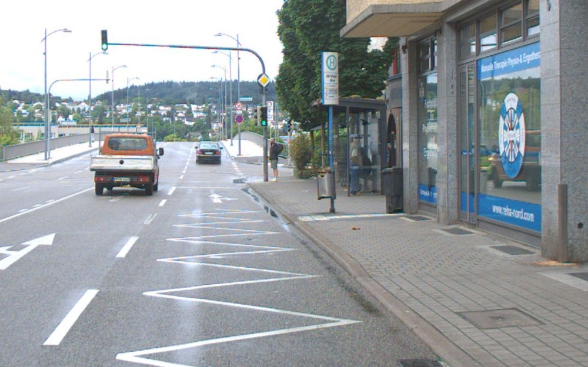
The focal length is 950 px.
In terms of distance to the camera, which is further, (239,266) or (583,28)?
(239,266)

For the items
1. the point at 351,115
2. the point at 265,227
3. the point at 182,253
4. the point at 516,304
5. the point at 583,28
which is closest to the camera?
the point at 516,304

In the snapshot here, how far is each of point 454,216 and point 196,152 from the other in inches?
1829

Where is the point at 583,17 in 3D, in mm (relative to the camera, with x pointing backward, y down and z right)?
(-11506, -1883, 3426)

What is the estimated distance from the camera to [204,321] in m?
8.57

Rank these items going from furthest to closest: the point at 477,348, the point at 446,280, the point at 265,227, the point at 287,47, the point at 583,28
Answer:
the point at 287,47, the point at 265,227, the point at 583,28, the point at 446,280, the point at 477,348

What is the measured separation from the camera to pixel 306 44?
38.1 metres

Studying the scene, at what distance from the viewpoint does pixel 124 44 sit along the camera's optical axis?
133ft

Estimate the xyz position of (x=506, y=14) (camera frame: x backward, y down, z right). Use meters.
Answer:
(-14.33, -2.40, 3.16)

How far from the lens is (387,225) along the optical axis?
17.1 meters

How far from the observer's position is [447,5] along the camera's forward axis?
16.4m

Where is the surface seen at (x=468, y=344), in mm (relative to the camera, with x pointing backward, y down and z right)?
(-7575, 1196, 1359)

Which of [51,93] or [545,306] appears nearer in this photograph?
[545,306]

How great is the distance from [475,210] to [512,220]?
2028 millimetres

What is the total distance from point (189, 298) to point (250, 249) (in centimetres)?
470

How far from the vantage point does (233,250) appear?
46.7 feet

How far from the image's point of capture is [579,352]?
7.14 metres

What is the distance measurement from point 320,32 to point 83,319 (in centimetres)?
2596

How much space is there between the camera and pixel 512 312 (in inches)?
340

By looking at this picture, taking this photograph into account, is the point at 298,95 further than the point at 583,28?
Yes

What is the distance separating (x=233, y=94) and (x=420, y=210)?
50.9m

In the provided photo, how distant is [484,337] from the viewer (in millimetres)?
7862

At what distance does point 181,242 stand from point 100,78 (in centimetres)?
5272
